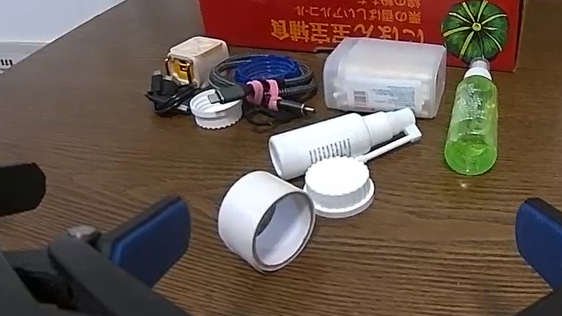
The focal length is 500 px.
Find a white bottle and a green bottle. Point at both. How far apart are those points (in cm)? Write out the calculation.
White bottle: pixel (351, 133), depth ≈ 31.2 cm
Green bottle: pixel (471, 148), depth ≈ 29.3 cm
Gap across the image ≈ 7.2 cm
Depth gap = 31.2 − 29.3 = 1.9 cm
Straight-line distance = √(gap across the image² + depth gap²) = √(7.2² + 1.9²) = 7.4 cm
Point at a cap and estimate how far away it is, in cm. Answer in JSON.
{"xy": [340, 187], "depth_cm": 27.5}
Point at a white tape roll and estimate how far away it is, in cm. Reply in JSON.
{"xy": [280, 227], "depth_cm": 25.5}
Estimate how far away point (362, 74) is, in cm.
36.3
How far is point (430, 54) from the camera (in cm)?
37.6
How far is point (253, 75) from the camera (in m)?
0.414
